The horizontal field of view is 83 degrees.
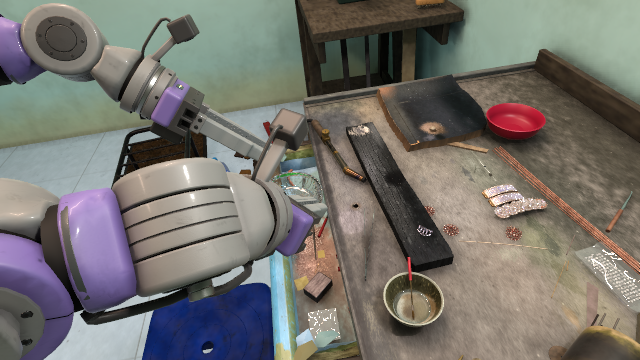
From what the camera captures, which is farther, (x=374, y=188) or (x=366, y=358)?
(x=374, y=188)

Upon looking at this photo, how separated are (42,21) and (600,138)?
84.0 cm

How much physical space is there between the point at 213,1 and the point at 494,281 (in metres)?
2.02

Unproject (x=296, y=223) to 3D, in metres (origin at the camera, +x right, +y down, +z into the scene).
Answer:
(-0.020, 0.037, 0.308)

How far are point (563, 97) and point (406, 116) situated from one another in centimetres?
34.6

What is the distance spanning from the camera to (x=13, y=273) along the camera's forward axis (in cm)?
15.8

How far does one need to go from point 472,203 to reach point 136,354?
1214 mm

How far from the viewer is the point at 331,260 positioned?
615 millimetres

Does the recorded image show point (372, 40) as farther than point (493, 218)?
Yes

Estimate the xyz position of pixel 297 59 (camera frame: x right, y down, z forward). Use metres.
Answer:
(-0.140, -0.748, 2.236)

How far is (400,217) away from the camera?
0.54 meters

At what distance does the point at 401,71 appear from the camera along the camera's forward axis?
64.29 inches

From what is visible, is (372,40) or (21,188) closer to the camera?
(21,188)

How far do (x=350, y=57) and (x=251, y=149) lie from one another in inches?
78.73

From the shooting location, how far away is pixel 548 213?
1.769 feet

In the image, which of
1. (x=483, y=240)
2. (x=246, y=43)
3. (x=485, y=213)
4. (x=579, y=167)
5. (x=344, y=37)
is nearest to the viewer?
(x=483, y=240)

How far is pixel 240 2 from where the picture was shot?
198.2cm

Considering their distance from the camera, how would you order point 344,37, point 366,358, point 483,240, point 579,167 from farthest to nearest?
point 344,37, point 579,167, point 483,240, point 366,358

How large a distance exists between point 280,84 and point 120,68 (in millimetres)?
2018

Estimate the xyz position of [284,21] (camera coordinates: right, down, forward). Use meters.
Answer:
(-0.205, -0.915, 2.080)

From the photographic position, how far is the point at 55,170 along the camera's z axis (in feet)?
6.84

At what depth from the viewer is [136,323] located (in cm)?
130.6

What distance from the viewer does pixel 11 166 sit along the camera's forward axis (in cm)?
216.0
